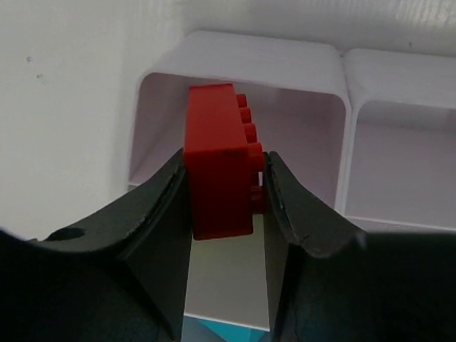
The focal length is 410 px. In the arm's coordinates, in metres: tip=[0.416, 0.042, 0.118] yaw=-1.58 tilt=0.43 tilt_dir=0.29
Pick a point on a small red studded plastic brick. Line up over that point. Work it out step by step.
Small red studded plastic brick: pixel (216, 197)
Where the gripper would land: (230, 159)
Error right in the picture ~ 0.000 m
Error up in the picture ~ 0.001 m
Picture right, in the arm's axes = (cos(yaw), sin(yaw)) = (cos(-1.58), sin(-1.58)) = (-0.009, -1.000)
Picture up, in the arm's axes = (-sin(yaw), cos(yaw)) = (1.000, -0.009)
Move = error right * picture right + error up * picture up = 0.000 * (-0.009, -1.000) + 0.001 * (1.000, -0.009) = (0.001, 0.000) m
New position = tip + move = (0.416, 0.042) + (0.001, 0.000) = (0.417, 0.042) m
Length of the move = sqrt(0.001**2 + 0.000**2) = 0.001 m
Lined up to begin with (within 0.02 m)? 0.001 < 0.02, so yes
